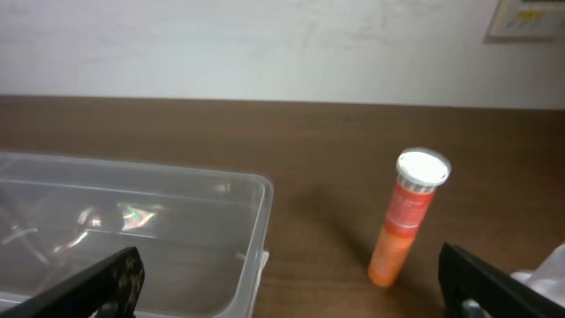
If you cut the photo in half but wanted to keep the part of the container at pixel (86, 208), which half would you keep, left or right?
left
If a hook dragged the orange Redoxon tube horizontally until it lined up with the picture's centre, would it move left or right?
left
If x were measured rightward from the left edge, which of the orange Redoxon tube and the image centre would have the higher x, the centre or the object?
the object
Would a gripper starting at the left edge of the image have less or more risk of hitting the container at pixel (86, 208) than one at the right edge?
more
